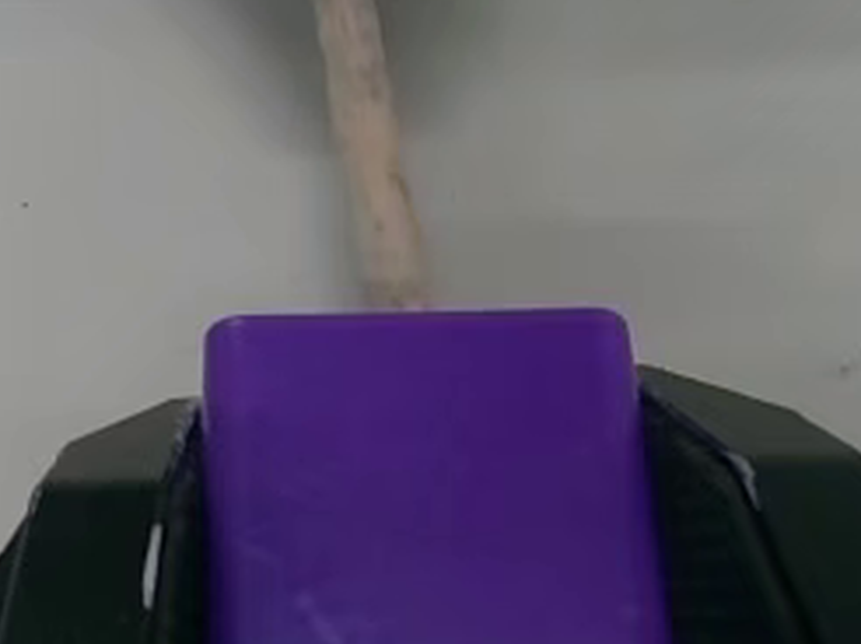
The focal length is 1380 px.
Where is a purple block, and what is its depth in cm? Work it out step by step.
Pixel: (428, 516)
Edge pixels: (210, 567), (655, 556)
Span in pixels = √((655 - 210)² + (567 - 556)²) = 445 px
Actual span ≈ 2.6 cm
Distance = focal length · actual span / span in pixels = 1380 · 2.6 / 445 = 8.1 cm
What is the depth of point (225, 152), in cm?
12.3
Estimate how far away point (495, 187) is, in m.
0.121
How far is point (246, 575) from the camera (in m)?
0.081
